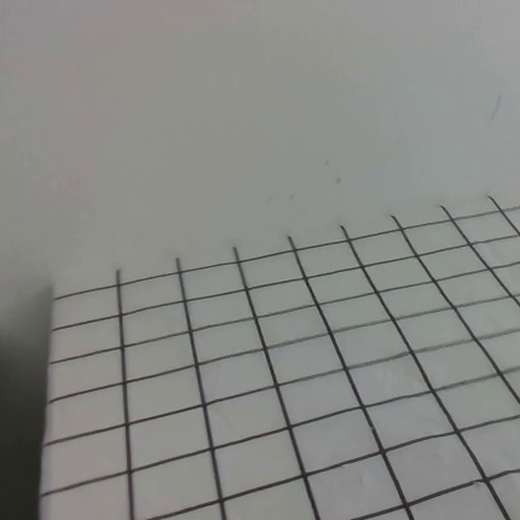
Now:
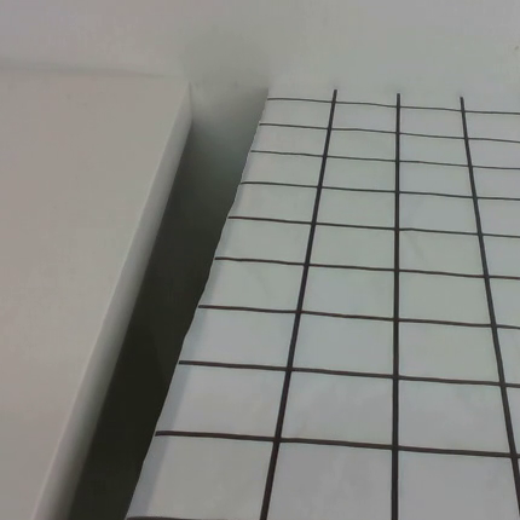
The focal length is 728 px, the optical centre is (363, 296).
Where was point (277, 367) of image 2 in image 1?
out of view
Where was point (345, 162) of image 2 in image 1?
[142, 347]
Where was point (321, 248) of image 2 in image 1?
[139, 449]
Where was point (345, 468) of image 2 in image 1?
out of view
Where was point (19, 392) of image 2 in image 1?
out of view
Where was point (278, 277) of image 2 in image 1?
[106, 494]
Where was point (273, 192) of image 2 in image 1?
[82, 402]
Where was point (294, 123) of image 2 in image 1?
[86, 320]
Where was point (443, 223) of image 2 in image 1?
[242, 385]
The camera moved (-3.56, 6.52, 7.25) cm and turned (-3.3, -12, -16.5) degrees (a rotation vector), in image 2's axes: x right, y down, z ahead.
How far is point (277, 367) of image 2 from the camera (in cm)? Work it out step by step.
In image 1: out of view, so can't triangulate
Estimated depth ≈ 33.4 cm
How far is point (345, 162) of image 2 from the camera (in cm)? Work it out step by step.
In image 1: (142, 347)
Lens distortion: small
With the camera's turn undone = (142, 347) rotated by (3.3, 12, 16.5) degrees = (300, 263)
Shift in y = 263 - 162 = 101 px
Pixels from centre = 263 - 296 = -33 px
Depth = (focal length * move down - pixels from centre * move ahead) / shift = (728 * 6.52 - (-33) * 7.25) / 101 = (4746.56 - (-239.25)) / 101 = 4985.81 / 101 = 49.4 cm
